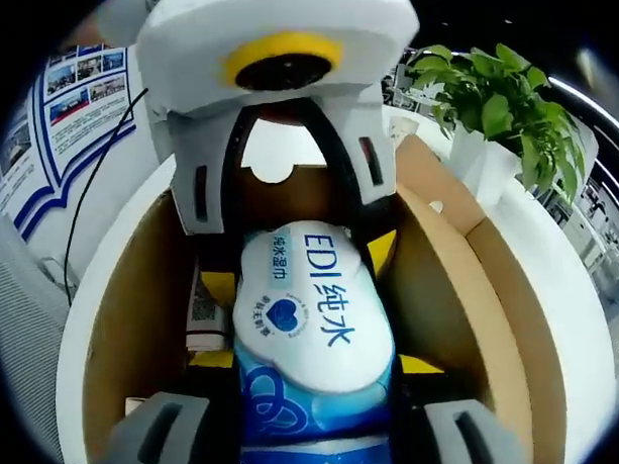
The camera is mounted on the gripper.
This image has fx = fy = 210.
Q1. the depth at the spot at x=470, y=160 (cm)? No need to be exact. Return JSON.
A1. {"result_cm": 29}

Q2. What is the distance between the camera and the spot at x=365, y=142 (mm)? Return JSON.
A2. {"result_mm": 94}

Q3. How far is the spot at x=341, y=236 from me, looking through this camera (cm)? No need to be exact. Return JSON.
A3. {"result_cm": 13}

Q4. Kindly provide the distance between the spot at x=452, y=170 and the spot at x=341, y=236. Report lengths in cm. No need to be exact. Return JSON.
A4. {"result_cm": 37}

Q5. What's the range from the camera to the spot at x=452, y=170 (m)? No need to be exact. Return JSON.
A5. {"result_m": 0.35}

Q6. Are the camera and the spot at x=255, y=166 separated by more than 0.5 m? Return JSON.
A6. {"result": false}

